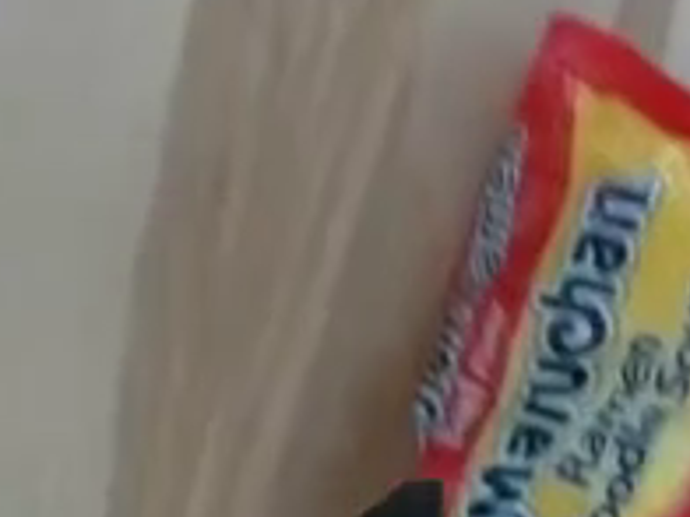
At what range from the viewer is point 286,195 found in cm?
23.1

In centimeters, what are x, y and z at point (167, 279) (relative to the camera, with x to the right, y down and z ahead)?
(-3.3, 0.4, 22.4)

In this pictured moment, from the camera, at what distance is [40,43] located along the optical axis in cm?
20.9

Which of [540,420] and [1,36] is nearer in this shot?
[1,36]

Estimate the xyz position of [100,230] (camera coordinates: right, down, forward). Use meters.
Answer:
(-0.044, -0.005, 0.218)

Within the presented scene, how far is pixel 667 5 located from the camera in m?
0.263

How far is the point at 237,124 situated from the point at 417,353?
0.205ft

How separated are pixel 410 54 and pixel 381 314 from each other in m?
0.054

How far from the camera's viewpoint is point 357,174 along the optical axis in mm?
237

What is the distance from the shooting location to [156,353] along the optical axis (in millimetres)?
225

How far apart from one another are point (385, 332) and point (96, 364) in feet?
0.196

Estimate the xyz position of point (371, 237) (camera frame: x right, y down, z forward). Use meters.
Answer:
(0.006, -0.004, 0.240)

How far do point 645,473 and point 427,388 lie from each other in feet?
0.161

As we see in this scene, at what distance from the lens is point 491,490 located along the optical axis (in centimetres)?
22.7

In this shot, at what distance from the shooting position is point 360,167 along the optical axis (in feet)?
0.777

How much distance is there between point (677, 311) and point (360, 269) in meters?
0.066

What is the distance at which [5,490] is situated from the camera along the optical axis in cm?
21.7

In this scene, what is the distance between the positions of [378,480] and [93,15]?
0.363 ft

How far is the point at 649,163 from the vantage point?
8.97 inches
